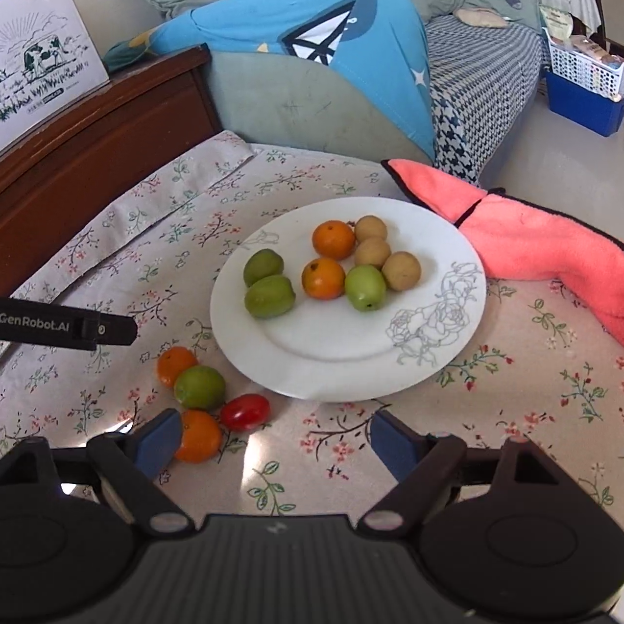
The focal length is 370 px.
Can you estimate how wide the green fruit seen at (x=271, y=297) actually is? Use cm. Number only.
3.6
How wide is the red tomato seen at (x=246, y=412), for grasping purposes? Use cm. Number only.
2.1
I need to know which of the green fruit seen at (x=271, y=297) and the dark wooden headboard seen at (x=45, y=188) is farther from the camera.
dark wooden headboard
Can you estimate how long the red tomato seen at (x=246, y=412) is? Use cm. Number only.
3.1
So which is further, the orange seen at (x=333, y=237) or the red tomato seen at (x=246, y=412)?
orange
